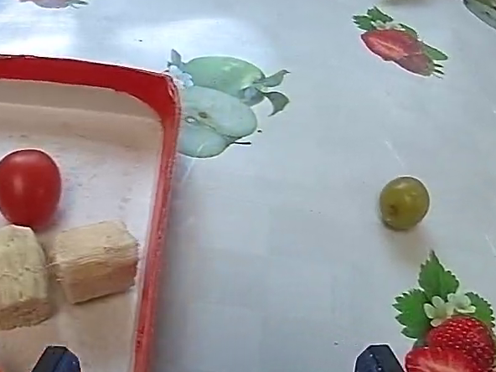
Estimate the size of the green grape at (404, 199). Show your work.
Actual size ≈ 2.7 cm
Endpoints: (404, 176), (404, 231)
Size in pixels = 231 − 176 = 55 px
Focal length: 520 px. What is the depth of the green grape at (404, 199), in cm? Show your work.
Depth = focal length × actual size / size in pixels = 520 × 2.7 / 55 = 25.5 cm
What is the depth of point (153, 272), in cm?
18.8
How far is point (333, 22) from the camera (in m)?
0.373
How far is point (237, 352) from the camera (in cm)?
20.3
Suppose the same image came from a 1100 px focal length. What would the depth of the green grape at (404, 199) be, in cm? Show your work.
Depth = focal length × actual size / size in pixels = 1100 × 2.7 / 55 = 54.0 cm
